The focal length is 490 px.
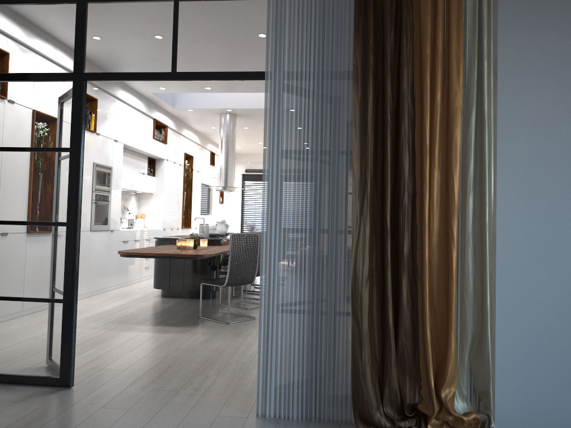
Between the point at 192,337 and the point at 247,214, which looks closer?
the point at 192,337

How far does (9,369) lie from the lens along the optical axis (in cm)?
339

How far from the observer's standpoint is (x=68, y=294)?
3354mm

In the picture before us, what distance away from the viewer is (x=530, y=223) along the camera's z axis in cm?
286

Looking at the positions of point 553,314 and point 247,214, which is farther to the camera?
point 247,214

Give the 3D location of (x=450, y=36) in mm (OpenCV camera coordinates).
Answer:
(958, -954, 2863)

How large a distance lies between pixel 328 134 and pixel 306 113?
185 millimetres

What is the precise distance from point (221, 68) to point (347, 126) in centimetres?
99

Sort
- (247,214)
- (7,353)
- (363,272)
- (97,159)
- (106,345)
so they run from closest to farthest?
(363,272) → (7,353) → (106,345) → (97,159) → (247,214)

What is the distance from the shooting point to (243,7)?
3.33 metres

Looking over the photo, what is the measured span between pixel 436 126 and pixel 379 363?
1382 mm

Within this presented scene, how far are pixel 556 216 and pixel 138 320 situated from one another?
4404 mm

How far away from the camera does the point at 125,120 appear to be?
826cm

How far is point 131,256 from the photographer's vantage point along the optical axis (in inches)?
207

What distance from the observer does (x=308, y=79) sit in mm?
3012

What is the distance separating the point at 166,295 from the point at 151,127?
141 inches

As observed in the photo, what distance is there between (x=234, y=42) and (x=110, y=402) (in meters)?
2.45

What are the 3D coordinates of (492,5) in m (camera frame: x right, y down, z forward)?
(1.21, -1.14, 2.89)

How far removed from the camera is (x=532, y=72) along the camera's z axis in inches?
114

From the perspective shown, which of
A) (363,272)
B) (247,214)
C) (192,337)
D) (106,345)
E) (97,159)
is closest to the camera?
(363,272)

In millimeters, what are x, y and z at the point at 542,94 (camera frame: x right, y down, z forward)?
(1502, -623, 2885)

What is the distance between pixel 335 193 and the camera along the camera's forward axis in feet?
9.62
